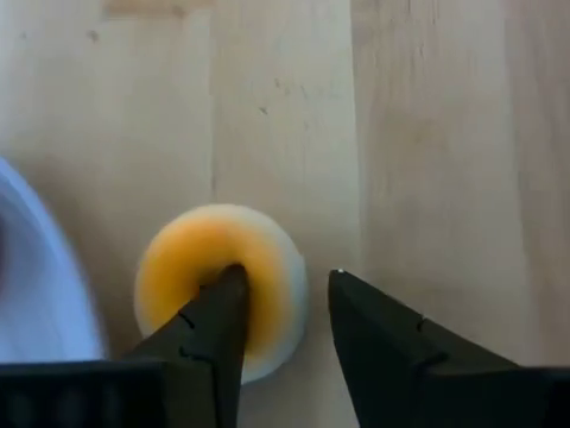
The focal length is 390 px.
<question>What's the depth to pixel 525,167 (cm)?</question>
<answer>Somewhere near 11.7 centimetres.</answer>
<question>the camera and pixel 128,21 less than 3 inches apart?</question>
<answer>Nope</answer>
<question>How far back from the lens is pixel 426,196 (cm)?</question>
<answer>Its depth is about 11.9 centimetres.</answer>
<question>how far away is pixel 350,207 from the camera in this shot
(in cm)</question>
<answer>Pixel 350,207 sits about 12.1 centimetres away.</answer>
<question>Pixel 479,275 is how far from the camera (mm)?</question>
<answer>Looks like 114 millimetres.</answer>
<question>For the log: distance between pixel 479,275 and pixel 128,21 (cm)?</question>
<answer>~14.9 centimetres</answer>
